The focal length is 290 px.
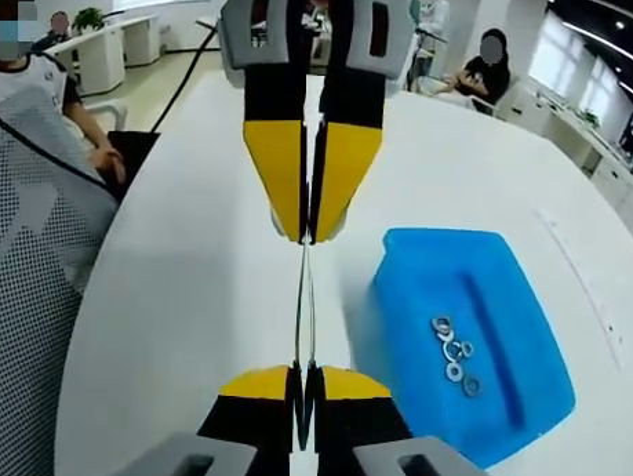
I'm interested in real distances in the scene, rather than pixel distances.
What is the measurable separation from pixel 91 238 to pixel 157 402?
6.58 inches

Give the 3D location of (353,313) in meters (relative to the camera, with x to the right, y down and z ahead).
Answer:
(0.028, 0.056, 0.210)

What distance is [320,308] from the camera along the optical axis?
209 mm

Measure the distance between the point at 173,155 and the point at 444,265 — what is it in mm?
320

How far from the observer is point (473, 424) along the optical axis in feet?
0.505

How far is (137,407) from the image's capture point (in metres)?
0.132

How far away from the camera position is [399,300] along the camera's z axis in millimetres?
180

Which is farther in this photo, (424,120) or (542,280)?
(424,120)

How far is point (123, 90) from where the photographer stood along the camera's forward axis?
2.355 meters

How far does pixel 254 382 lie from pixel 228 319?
109 mm

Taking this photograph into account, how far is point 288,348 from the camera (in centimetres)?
18.4

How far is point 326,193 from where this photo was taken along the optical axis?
0.105m

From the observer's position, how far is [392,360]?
18.4cm

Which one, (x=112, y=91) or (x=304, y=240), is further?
(x=112, y=91)

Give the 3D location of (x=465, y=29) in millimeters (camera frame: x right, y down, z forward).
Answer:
(2209, -3045, 3051)

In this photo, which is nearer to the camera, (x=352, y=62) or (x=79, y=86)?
(x=352, y=62)

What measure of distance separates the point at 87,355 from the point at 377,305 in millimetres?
220

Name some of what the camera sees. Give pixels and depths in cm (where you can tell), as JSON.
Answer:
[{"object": "washers", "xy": [458, 352], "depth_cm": 19.3}, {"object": "tweezers", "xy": [304, 305]}, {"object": "blue container", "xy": [417, 258], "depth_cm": 22.1}]
